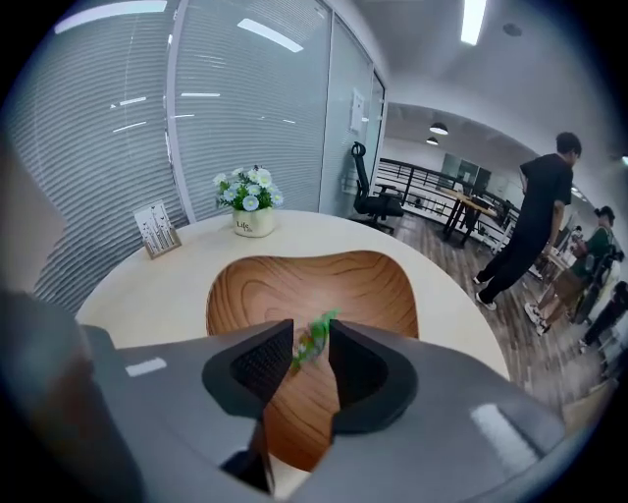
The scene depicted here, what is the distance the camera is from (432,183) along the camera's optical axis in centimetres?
234.2

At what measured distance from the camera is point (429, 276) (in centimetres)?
29.6

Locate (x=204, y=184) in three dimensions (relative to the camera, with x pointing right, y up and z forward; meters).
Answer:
(-0.489, 0.292, 0.555)

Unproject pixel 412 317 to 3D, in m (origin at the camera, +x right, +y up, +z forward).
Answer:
(0.121, -0.084, 0.150)

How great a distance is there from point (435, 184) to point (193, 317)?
3654 mm

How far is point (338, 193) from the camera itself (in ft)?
5.60

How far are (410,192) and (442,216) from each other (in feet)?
2.78

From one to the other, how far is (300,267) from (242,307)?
101 millimetres

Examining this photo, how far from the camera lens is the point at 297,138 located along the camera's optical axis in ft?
2.88

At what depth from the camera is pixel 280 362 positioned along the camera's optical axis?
0.281 feet

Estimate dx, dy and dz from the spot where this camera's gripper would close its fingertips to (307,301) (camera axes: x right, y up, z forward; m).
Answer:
(0.000, -0.028, 0.113)

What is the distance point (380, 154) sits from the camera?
8.204 feet

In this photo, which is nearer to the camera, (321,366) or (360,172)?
(321,366)

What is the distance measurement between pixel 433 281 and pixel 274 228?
45.2 cm

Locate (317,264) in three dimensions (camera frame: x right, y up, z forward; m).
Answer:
(0.008, -0.026, 0.232)

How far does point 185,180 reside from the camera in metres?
0.48

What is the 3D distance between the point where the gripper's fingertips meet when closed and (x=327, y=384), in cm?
11.5

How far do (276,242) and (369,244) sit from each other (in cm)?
25.6

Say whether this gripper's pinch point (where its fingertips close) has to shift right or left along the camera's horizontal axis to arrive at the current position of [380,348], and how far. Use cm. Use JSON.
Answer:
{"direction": "right", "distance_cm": 4.2}

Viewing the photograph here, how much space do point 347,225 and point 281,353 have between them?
444mm

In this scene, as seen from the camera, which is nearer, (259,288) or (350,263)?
(259,288)

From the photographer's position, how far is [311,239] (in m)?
0.40

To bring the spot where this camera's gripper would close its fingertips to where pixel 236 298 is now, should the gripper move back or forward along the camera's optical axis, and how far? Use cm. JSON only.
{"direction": "forward", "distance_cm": 6.1}

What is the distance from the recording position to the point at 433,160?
2432 millimetres

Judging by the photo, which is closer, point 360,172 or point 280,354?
point 280,354

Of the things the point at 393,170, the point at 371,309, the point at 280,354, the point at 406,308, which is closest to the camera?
the point at 280,354

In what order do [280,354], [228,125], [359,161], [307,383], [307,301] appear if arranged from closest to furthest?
[280,354] < [307,383] < [307,301] < [228,125] < [359,161]
